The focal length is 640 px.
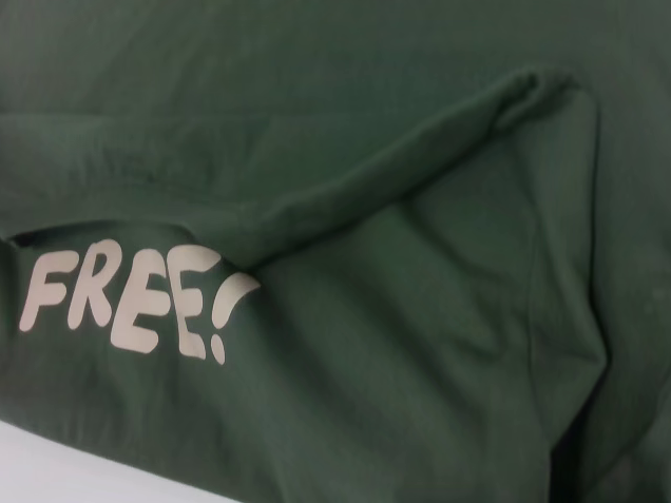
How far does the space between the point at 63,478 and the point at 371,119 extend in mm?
231

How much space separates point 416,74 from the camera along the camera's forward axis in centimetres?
30.6

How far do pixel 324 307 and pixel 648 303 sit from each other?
12.8cm

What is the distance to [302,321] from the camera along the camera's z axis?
0.285 m

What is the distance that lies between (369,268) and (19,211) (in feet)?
0.821

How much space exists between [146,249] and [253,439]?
12.4cm

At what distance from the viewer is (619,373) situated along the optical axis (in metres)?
0.223

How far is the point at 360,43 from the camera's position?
33.0 centimetres

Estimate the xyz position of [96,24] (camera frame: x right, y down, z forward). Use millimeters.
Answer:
(-164, -156, 446)

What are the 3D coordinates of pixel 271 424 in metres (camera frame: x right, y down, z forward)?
(-0.026, 0.071, 0.263)

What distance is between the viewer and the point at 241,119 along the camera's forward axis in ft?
1.151

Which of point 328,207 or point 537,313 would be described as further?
point 328,207

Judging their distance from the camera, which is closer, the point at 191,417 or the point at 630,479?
the point at 630,479

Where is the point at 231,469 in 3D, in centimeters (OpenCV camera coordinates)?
(-4.4, 9.3, 27.4)

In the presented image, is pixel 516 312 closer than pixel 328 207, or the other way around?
pixel 516 312

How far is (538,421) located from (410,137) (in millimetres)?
129

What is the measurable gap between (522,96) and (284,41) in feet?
0.494

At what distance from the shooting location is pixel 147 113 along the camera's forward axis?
1.279 feet

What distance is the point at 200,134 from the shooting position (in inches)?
14.23

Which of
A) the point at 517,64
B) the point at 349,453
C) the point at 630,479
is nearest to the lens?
the point at 630,479

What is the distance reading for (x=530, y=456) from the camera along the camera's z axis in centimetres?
21.7

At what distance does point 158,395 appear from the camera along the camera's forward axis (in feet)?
1.001

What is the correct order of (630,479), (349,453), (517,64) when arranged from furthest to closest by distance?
(517,64), (349,453), (630,479)
